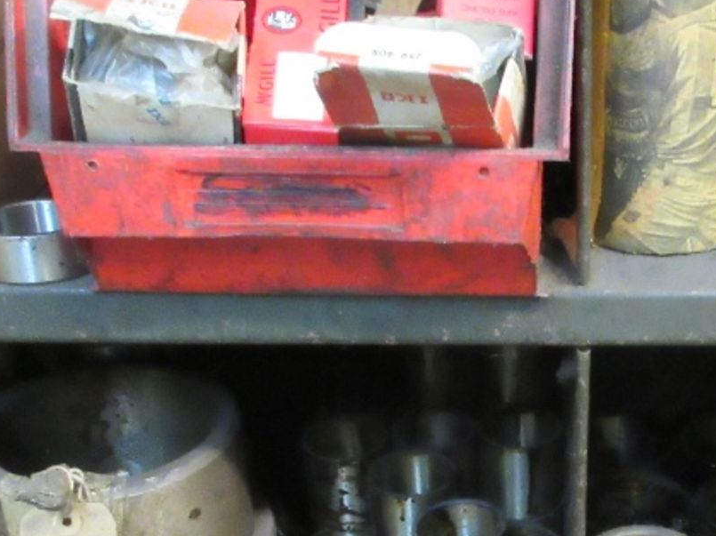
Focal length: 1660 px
What depth would a depth sensor at the camera report for the red metal tool tray, in inches? Round it.
Answer:
32
